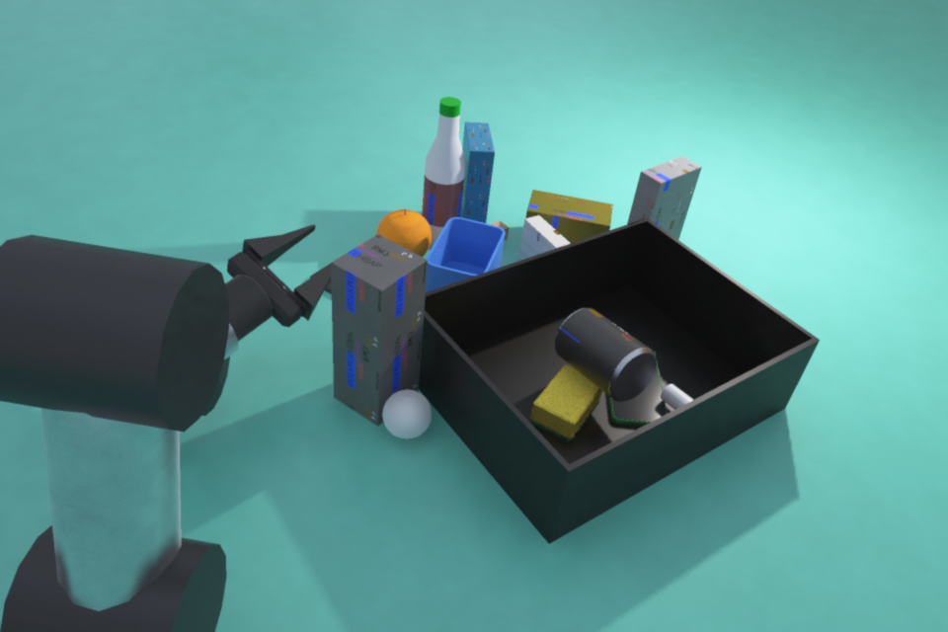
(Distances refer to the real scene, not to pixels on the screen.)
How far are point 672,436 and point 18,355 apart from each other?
2.121 ft

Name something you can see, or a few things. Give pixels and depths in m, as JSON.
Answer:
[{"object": "ball", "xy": [407, 414], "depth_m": 0.890}, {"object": "bottle", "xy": [444, 170], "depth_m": 1.144}]

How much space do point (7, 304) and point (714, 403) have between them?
69.4 centimetres

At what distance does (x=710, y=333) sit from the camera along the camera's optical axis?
109.0 centimetres

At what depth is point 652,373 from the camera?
944mm

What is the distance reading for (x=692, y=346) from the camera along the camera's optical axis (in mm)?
1104

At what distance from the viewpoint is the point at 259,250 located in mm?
926

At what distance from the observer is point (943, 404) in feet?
3.50

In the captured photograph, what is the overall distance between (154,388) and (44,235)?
2.903 ft

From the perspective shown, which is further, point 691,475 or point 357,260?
point 691,475

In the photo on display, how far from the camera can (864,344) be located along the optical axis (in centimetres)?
115.0

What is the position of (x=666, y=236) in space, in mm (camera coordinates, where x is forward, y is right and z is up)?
(1104, 269, 111)

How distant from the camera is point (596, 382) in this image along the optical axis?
93.5cm

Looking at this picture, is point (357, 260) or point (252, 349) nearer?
point (357, 260)

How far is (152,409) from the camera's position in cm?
42.8

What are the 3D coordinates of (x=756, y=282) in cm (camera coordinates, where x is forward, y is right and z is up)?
(124.4, 44.6, 5.2)

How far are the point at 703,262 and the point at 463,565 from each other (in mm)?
524

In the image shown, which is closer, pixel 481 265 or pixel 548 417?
pixel 548 417
